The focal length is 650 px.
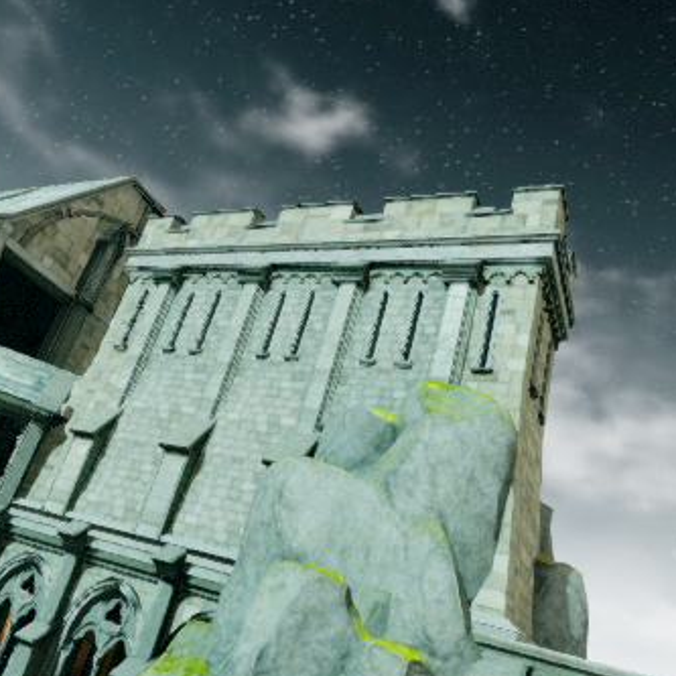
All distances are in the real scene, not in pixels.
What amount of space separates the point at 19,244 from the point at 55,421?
283 inches

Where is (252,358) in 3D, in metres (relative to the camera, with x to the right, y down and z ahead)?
(-2.43, 0.60, 18.13)

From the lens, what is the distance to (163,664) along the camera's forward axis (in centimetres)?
1310

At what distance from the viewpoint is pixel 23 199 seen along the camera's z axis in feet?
88.7

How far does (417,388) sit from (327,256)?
541cm

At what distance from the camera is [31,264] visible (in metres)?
22.9

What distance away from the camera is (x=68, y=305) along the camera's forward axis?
80.9 feet

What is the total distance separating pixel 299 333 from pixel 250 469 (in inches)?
162

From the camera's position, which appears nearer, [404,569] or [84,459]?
[404,569]

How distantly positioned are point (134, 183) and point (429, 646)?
75.0ft

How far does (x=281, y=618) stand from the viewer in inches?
418

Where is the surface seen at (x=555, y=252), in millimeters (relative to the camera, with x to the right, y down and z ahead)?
(5321, -2078, 16455)

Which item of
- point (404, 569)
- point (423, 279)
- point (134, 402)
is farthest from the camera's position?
point (134, 402)

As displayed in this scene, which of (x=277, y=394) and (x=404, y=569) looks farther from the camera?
(x=277, y=394)

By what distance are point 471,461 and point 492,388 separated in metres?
2.36

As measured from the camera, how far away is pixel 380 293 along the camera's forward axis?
17582mm

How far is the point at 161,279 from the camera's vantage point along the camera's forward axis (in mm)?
20780

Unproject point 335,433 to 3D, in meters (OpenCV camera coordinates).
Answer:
(-0.07, 2.15, 14.49)

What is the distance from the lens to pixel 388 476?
514 inches

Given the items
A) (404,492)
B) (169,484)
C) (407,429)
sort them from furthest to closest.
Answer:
(169,484)
(407,429)
(404,492)

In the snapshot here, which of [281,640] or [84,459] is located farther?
[84,459]

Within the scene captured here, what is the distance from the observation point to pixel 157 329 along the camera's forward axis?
65.9 feet

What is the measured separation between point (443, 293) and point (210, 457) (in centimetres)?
733
